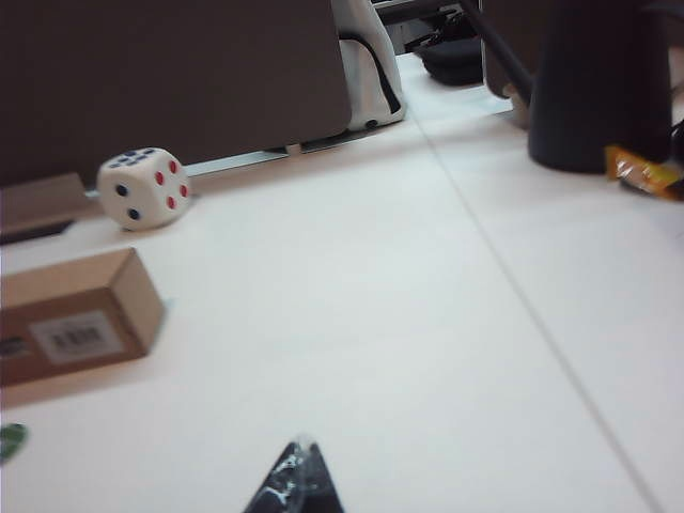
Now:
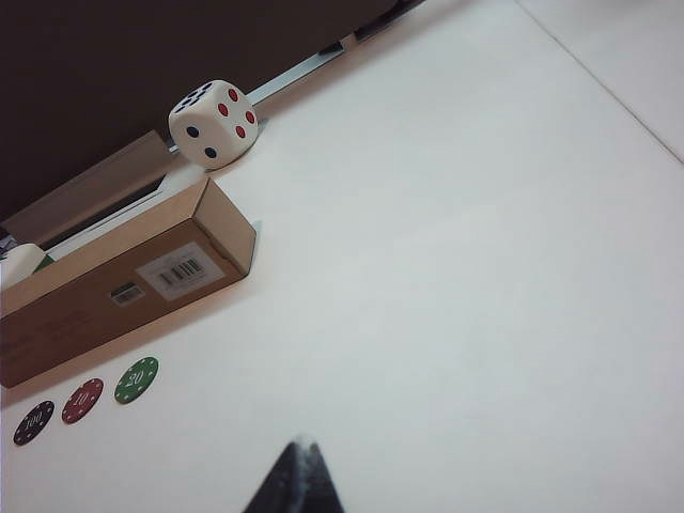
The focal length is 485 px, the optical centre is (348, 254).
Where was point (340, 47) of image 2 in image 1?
[285, 152]
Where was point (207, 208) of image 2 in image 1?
[126, 282]
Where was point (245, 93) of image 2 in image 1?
[184, 165]
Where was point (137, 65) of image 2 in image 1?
[80, 110]
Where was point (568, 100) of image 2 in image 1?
[470, 265]
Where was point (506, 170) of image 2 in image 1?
[412, 312]
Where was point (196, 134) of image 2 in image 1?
[124, 193]
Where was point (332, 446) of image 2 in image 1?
out of view
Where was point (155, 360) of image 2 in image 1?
[24, 429]
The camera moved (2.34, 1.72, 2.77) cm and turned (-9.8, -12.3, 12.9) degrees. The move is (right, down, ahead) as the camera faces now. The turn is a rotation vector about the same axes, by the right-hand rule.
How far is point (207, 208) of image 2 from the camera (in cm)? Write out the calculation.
In image 1: (126, 282)
Lens distortion: small
Corrected for the turn = (126, 282) rotated by (9.8, 12.3, -12.9) degrees = (244, 234)
Parallax in x = 244 - 207 = 37 px
Pixels from centre = 244 - 348 = -104 px
Depth = (focal length * move right - pixels from centre * move ahead) / parallax = (485 * 2.34 - (-104) * 2.77) / 37 = (1134.9 - (-288.08)) / 37 = 1422.98 / 37 = 38.5 cm
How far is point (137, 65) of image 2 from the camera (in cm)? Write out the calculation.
In image 1: (80, 110)
Lens distortion: small
Corrected for the turn = (80, 110) rotated by (9.8, 12.3, -12.9) degrees = (160, 85)
Parallax in x = 160 - 137 = 23 px
Pixels from centre = 160 - 348 = -188 px
Depth = (focal length * move right - pixels from centre * move ahead) / parallax = (485 * 2.34 - (-188) * 2.77) / 23 = (1134.9 - (-520.76)) / 23 = 1655.66 / 23 = 72.0 cm
